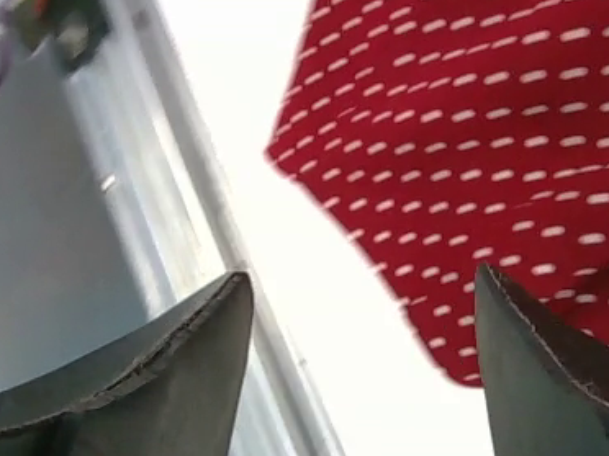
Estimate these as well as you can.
(1) How far are the metal rail at (166, 138) and point (460, 252) from each other?
A: 15.6 centimeters
B: 23.4 centimeters
Solution: B: 23.4 centimeters
(2) need distance point (365, 286) to point (601, 453)
A: 112.1 centimeters
B: 24.3 centimeters
C: 240.9 centimeters
D: 52.1 centimeters
Solution: B: 24.3 centimeters
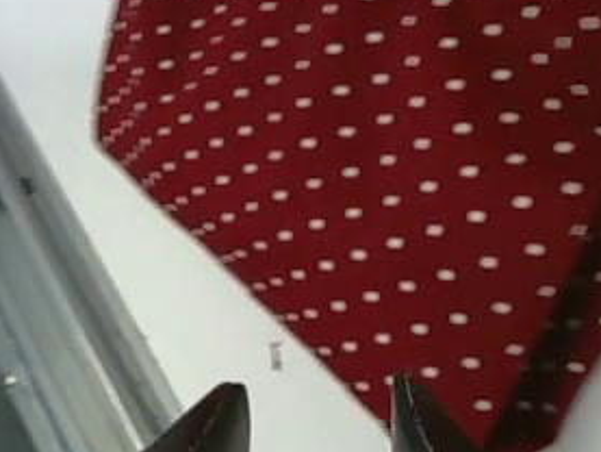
(3) How far are point (209, 174) and the red skirt at (476, 85) from each other?
A: 12.7 centimeters
B: 84.5 centimeters
C: 23.9 centimeters
D: 45.0 centimeters
Solution: A: 12.7 centimeters
(4) need distance point (246, 287) to point (508, 137)
A: 13.2 centimeters
B: 6.2 centimeters
Solution: A: 13.2 centimeters
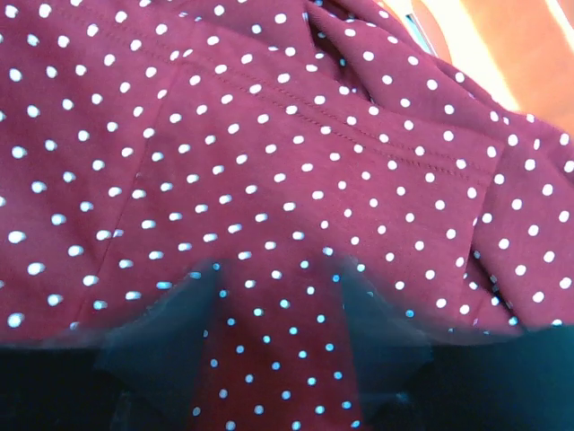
(5) How far are the dark red dotted skirt at (270, 153) and point (2, 117) from each other?
A: 39.2 centimeters
B: 5.0 centimeters
C: 19.7 centimeters
D: 9.9 centimeters
Solution: D: 9.9 centimeters
(6) need distance point (126, 64) to point (473, 178)
A: 14.7 centimeters
B: 23.6 centimeters
Solution: A: 14.7 centimeters
